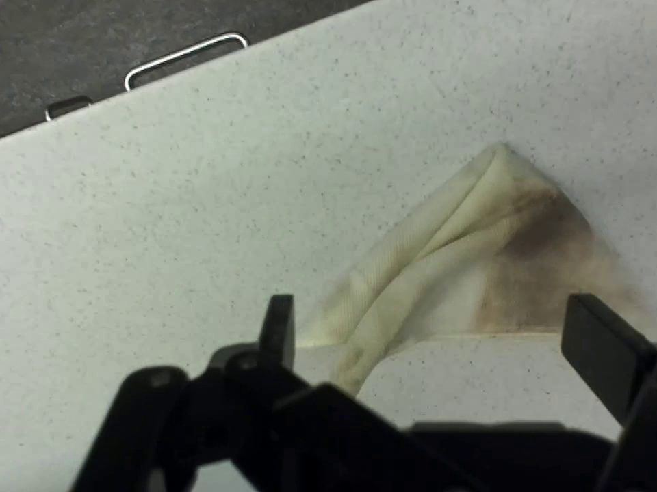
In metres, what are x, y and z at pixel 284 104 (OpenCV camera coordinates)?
(-0.026, -0.085, 0.302)

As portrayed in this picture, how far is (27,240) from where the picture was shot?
13.24 inches

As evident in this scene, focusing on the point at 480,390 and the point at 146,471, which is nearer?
the point at 146,471

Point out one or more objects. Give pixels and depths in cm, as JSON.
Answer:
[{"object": "brown stain", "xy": [533, 266], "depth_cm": 33.6}]

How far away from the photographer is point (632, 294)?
34.6 cm

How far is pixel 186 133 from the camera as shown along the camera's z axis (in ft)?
1.014

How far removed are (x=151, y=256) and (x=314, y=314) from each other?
0.120 metres

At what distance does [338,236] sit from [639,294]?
0.217 m

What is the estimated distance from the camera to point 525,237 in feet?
1.046

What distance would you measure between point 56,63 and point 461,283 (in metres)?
1.156

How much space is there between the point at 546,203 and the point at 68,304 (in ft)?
1.074

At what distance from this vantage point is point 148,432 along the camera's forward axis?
0.092 m

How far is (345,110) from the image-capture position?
0.303 meters

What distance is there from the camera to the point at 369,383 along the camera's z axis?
15.49 inches

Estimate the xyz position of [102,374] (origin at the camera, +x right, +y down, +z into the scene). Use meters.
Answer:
(-0.171, 0.098, 0.381)

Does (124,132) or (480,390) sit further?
(480,390)

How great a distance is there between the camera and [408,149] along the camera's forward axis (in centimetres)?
31.3

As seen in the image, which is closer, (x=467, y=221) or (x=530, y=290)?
(x=467, y=221)
